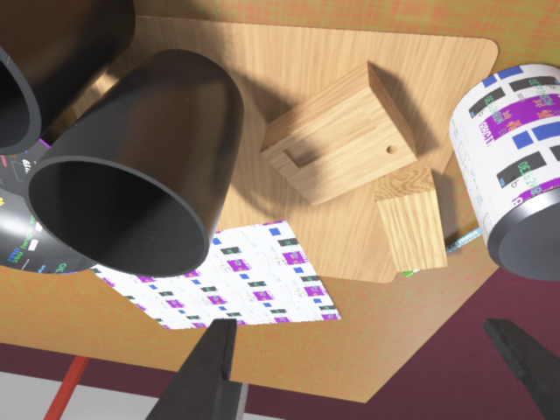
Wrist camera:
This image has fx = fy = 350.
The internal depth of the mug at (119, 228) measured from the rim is 11.9cm.
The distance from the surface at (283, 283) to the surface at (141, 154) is 30.9cm.
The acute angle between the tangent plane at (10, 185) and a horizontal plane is 0 deg.
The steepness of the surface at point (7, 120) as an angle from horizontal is 90 deg.
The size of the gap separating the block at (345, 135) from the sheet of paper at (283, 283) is 6.3cm.
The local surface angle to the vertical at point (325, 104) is 0 deg.
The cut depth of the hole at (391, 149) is 0.5cm.
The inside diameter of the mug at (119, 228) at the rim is 9.0cm.
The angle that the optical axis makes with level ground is 42 deg.
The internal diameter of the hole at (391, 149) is 0.7cm.
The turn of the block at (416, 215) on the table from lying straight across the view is 67 deg.
